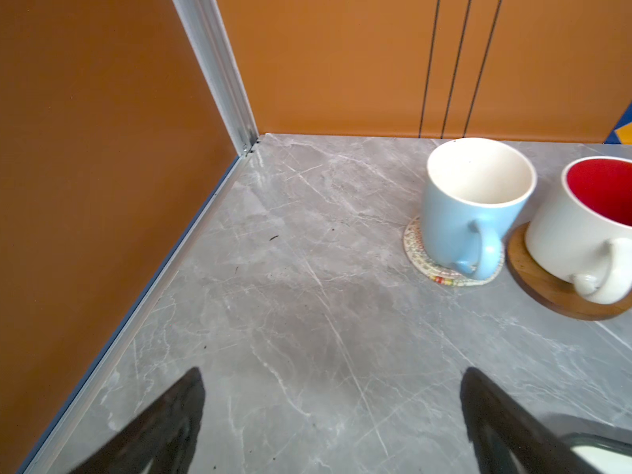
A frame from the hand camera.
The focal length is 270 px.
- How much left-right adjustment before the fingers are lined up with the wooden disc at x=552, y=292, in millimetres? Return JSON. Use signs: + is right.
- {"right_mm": 211}
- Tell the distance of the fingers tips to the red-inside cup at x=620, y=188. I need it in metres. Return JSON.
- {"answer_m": 0.313}
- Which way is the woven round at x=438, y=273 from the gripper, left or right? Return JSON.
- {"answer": "right"}
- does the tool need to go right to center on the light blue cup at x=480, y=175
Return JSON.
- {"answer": true}
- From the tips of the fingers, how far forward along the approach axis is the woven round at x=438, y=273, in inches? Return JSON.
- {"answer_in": 6.8}
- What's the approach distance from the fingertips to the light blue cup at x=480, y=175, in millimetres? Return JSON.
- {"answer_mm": 189}
